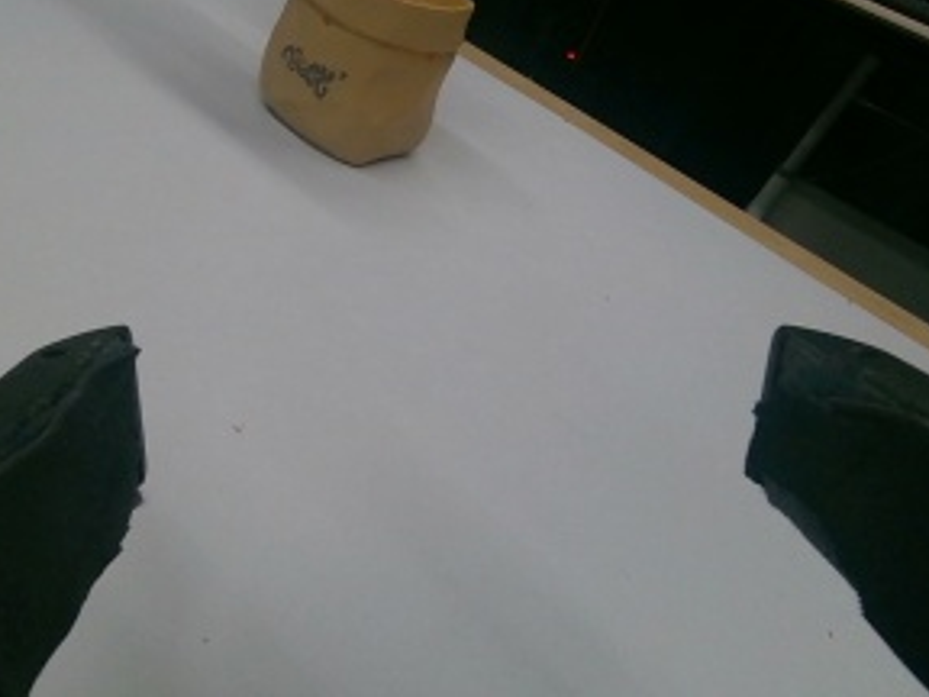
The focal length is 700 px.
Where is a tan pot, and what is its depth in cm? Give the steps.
Position in the image: (362, 43)
Edge pixels: (279, 23), (438, 84)
Apparent size = sqrt((438 - 279)^2 + (84 - 23)^2) = 170 px
Actual size: about 7.6 cm
Distance from the camera = focal length * actual size / apparent size = 700 * 7.6 / 170 = 31.3 cm
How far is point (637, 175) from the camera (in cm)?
43.4
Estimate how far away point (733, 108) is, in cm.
157.0
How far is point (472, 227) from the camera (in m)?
0.316
